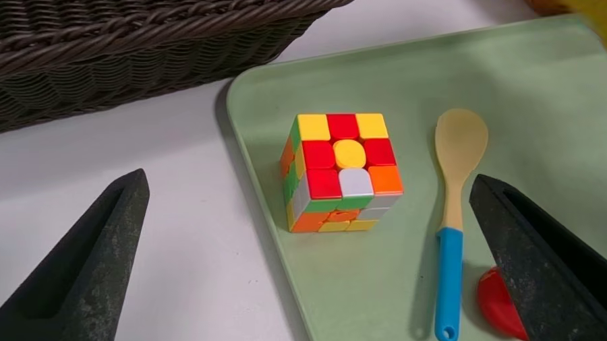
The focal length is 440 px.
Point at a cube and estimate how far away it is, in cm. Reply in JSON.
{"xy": [336, 164], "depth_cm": 24.6}
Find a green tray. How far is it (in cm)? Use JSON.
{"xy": [525, 73], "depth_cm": 38.2}
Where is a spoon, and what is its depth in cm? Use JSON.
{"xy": [462, 130], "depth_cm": 33.0}
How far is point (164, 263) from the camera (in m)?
0.27
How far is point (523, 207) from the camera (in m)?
0.10
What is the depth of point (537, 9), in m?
0.42
